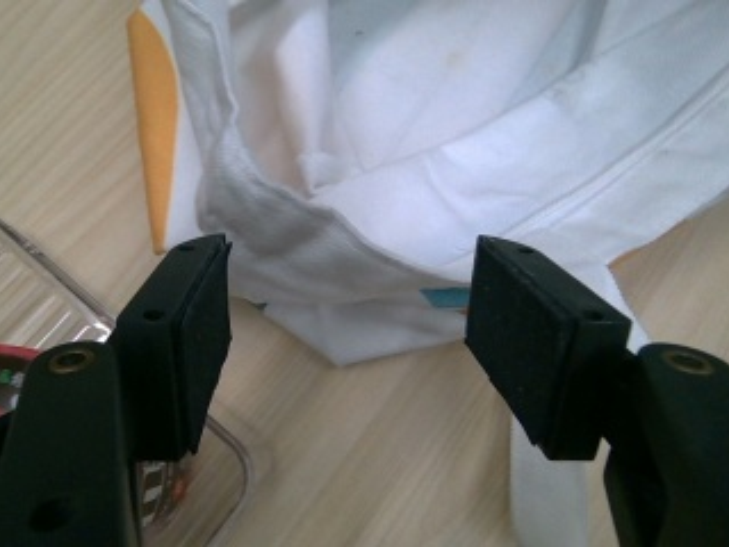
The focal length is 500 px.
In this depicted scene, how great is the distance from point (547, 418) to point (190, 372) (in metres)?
0.06

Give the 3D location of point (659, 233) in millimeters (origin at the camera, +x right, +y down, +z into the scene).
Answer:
(97, -13, 172)

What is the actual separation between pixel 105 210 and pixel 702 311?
25.5cm

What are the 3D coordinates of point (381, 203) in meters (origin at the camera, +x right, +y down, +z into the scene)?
(0.006, -0.025, 0.180)

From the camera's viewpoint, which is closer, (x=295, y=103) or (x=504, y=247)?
(x=504, y=247)

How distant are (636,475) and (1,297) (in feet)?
0.74

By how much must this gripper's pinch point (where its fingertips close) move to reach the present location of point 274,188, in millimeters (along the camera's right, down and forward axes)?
(-21, -23, 6)

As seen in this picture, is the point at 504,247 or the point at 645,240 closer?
the point at 504,247

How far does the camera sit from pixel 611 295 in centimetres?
14.7

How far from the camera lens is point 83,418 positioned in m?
0.06

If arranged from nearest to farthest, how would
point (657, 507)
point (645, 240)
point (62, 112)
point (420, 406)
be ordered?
point (657, 507) → point (645, 240) → point (420, 406) → point (62, 112)

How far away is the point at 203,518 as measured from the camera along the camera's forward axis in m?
0.18

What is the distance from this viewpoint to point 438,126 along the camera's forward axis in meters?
0.23

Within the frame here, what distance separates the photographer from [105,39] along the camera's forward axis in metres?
0.24

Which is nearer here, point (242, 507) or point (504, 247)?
point (504, 247)

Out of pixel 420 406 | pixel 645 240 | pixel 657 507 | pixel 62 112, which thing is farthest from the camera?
pixel 62 112

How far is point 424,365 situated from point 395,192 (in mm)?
69

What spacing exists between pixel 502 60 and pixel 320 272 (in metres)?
0.17

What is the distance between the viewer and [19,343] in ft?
0.62

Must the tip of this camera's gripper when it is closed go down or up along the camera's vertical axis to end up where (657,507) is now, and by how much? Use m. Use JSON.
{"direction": "down", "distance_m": 0.029}

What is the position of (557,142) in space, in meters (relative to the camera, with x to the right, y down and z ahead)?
(0.079, -0.054, 0.213)

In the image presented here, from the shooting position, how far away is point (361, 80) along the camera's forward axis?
0.773 ft

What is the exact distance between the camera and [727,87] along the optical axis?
198mm

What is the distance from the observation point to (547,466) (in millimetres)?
173

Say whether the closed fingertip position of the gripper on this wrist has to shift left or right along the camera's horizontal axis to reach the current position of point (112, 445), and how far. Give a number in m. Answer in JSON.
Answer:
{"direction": "left", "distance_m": 0.028}

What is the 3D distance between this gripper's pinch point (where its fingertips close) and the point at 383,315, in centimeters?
7.2

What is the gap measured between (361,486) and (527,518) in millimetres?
57
